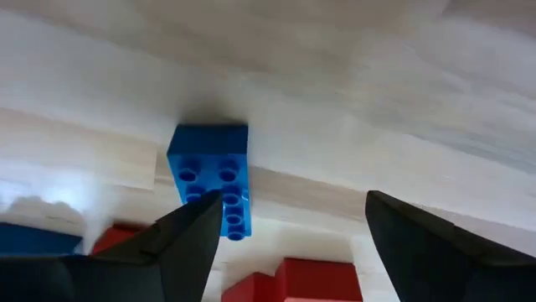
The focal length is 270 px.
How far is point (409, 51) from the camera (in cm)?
10.2
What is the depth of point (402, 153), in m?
0.141
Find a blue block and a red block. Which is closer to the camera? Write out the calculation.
Blue block: pixel (207, 151), depth ≈ 10.9 cm
Red block: pixel (311, 280), depth ≈ 20.6 cm
Compare the depths: 10.9 < 20.6
Closer: blue block
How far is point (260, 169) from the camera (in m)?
0.144
